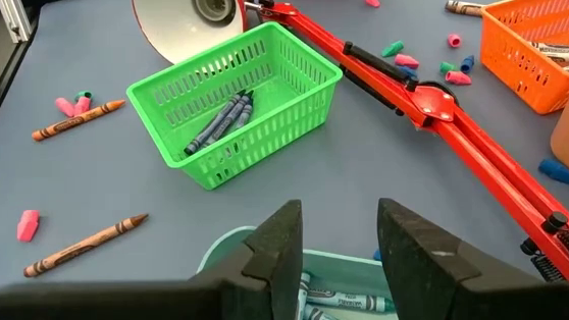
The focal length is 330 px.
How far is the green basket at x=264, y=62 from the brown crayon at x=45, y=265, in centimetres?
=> 25.4
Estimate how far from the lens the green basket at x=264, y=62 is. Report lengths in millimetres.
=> 340
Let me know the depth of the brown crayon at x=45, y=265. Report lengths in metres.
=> 0.244
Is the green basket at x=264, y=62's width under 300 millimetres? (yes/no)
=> yes
